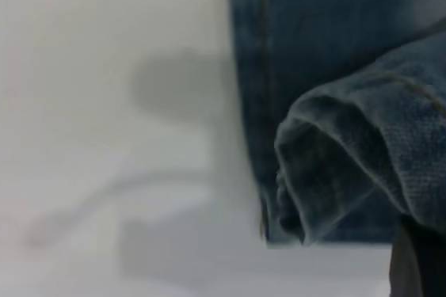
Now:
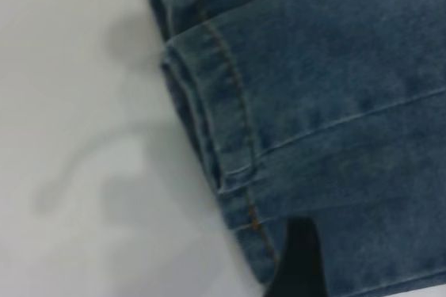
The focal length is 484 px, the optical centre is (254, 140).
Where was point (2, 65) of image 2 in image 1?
out of view
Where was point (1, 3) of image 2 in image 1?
out of view
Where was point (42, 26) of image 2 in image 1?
out of view
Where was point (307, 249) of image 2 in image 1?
on the gripper
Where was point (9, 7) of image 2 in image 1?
out of view
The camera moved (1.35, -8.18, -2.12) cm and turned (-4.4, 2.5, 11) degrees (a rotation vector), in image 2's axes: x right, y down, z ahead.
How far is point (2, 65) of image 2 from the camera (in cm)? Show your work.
In image 1: out of view, so can't triangulate
Depth by eye ≈ 25.1 cm
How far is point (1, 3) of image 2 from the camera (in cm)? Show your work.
In image 1: out of view, so can't triangulate
Depth by eye ≈ 25.1 cm
